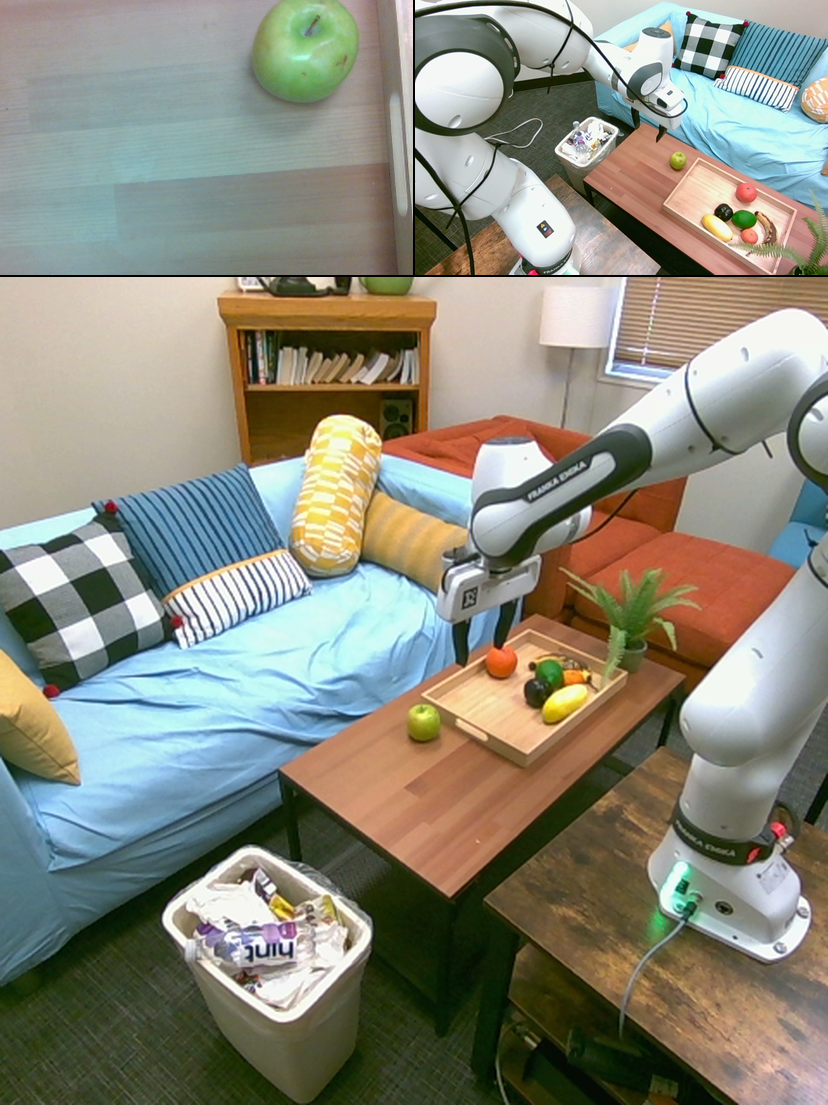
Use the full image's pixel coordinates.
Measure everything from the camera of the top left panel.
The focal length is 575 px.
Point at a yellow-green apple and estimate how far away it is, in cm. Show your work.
Position in the image: (306, 46)
Endpoints: (260, 24), (350, 70)
Size in pixels = √((350 − 260)² + (70 − 24)²) = 101 px
Real size ≈ 6.7 cm
Depth = focal length × real size ÷ size in pixels = 575 × 6.7 ÷ 101 = 38.1 cm
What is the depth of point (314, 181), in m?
0.426
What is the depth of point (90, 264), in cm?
42.9
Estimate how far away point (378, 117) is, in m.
0.426
